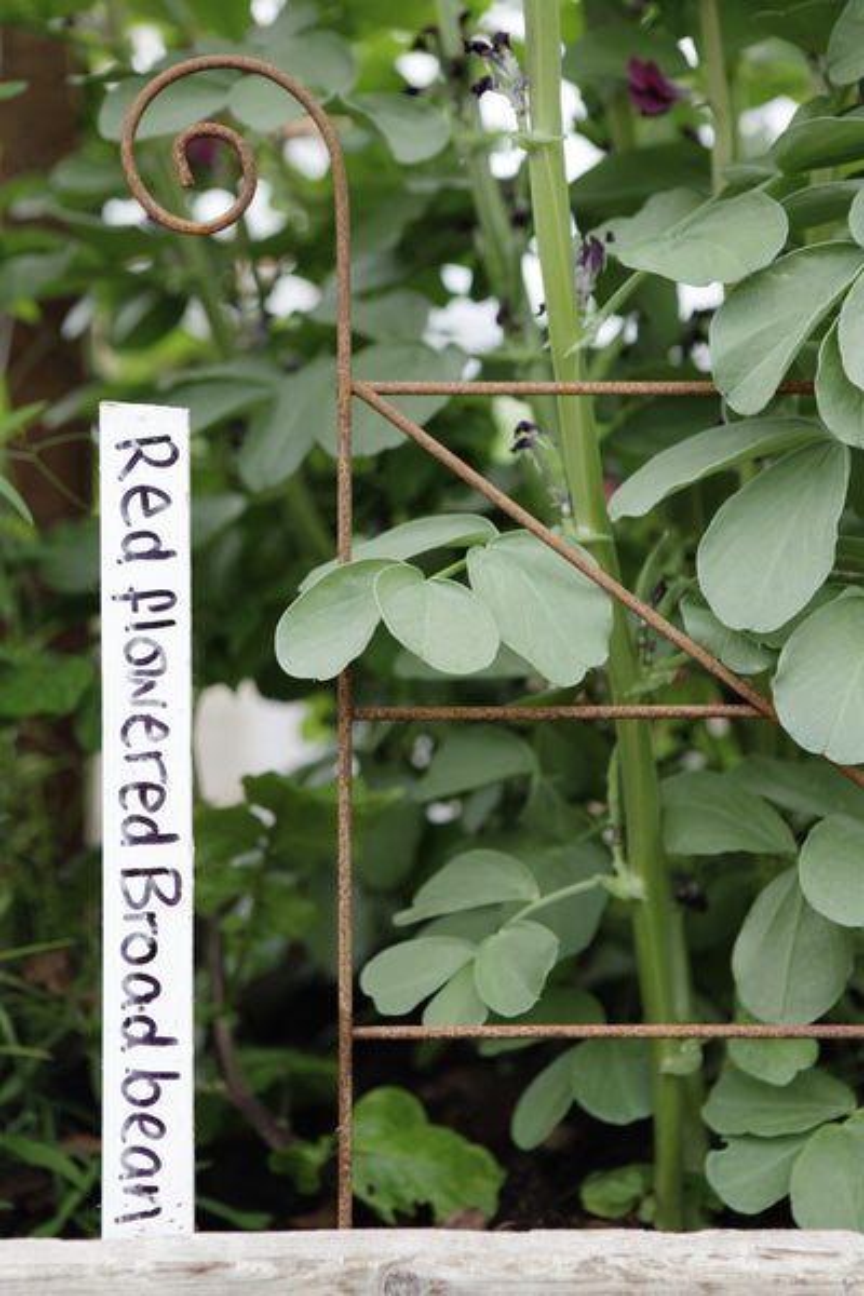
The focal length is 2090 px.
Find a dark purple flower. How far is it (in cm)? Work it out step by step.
Location: (500, 70)
Endpoints: (480, 37), (523, 115)
Apparent span = √((523 − 480)² + (115 − 37)²) = 89 px
Actual span ≈ 2.8 cm
Depth = focal length × actual span ÷ apparent span = 2090 × 2.8 ÷ 89 = 65.8 cm
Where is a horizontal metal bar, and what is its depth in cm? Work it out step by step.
Location: (562, 387)
Endpoints: (363, 383), (813, 387)
Apparent span = √((813 − 363)² + (387 − 383)²) = 450 px
Actual span ≈ 14.0 cm
Depth = focal length × actual span ÷ apparent span = 2090 × 14.0 ÷ 450 = 65.0 cm
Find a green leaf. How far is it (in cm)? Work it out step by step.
Location: (709, 459)
Endpoints: (610, 500), (815, 422)
Apparent span = √((815 − 610)² + (500 − 422)²) = 219 px
Actual span ≈ 6.8 cm
Depth = focal length × actual span ÷ apparent span = 2090 × 6.8 ÷ 219 = 64.9 cm
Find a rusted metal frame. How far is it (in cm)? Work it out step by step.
Location: (346, 409)
Endpoints: (234, 55), (346, 1221)
Apparent span = √((346 − 234)² + (1221 − 55)²) = 1171 px
Actual span ≈ 36.3 cm
Depth = focal length × actual span ÷ apparent span = 2090 × 36.3 ÷ 1171 = 64.8 cm
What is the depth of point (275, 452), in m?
0.801
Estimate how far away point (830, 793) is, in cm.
70.1
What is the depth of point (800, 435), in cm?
64.0
